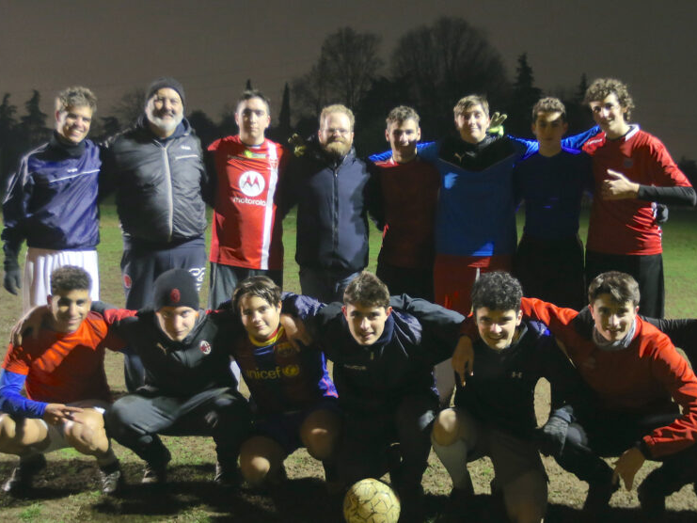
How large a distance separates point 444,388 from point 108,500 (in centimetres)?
221

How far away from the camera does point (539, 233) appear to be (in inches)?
213

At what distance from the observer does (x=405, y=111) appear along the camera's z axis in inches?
219

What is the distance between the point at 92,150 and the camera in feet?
18.1

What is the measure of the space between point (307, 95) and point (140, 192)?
44981 mm

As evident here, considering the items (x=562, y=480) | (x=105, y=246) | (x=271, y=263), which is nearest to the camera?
(x=562, y=480)

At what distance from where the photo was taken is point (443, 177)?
5463mm

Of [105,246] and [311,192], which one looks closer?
[311,192]

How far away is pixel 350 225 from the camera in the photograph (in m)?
5.52

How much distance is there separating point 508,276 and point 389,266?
154 centimetres

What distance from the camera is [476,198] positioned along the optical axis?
17.7ft

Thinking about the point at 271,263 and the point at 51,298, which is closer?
the point at 51,298

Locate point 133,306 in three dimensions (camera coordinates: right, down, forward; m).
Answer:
(-1.39, 0.29, 5.55)

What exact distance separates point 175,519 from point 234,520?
0.93 ft

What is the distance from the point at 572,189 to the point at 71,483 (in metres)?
3.41

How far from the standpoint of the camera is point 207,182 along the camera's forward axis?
19.0 feet

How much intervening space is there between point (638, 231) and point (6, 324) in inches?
257

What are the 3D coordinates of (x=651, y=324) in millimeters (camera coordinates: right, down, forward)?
(1545, 319, 4361)

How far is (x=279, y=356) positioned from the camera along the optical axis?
4578 mm

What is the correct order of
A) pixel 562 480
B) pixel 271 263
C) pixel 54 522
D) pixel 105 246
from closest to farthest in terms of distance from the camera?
pixel 54 522
pixel 562 480
pixel 271 263
pixel 105 246

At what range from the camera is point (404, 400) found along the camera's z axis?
437 cm

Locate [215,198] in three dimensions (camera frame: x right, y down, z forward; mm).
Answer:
(-896, -423, 5806)

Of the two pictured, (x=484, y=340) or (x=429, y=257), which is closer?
(x=484, y=340)
